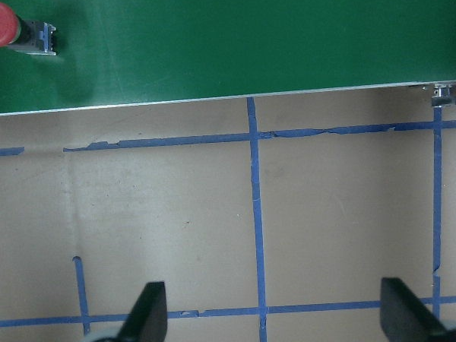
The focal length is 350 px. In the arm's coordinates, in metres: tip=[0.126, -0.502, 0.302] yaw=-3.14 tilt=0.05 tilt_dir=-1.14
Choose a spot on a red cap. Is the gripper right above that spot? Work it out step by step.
Red cap: at (9, 22)
Spot straight below the gripper: (259, 191)
Gap right in the picture ≈ -0.218 m
Gap up in the picture ≈ 0.174 m
Picture right, in the arm's axes = (cos(yaw), sin(yaw)) = (cos(-3.14), sin(-3.14)) = (-1.000, -0.002)
Picture up, in the arm's axes = (-sin(yaw), cos(yaw)) = (0.002, -1.000)
Move = gap right · picture right + gap up · picture up = -0.218 · (-1.000, -0.002) + 0.174 · (0.002, -1.000) = (0.218, -0.174) m
Target = tip + move = (0.126, -0.502) + (0.218, -0.174) = (0.344, -0.676) m
Length of the move = √(0.218² + (-0.174)²) = 0.279 m
Lined up (within 0.02 m)? 0.279 ≥ 0.02, so no
